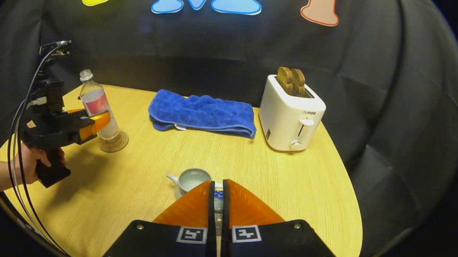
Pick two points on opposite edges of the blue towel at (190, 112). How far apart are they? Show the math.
Physical size ~ 33.4 cm
Opposite edges: (148, 108), (253, 118)
Apparent size = sqrt((253 - 148)**2 + (118 - 108)**2) = 105 px
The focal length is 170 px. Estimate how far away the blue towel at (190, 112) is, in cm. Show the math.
Depth = focal length * physical size / apparent size = 170 * 33.4 / 105 = 54.1 cm
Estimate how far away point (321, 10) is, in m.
0.385
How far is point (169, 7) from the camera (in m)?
0.451
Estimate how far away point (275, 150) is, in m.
0.432
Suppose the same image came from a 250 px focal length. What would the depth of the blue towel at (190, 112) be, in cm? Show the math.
Depth = focal length * physical size / apparent size = 250 * 33.4 / 105 = 79.5 cm
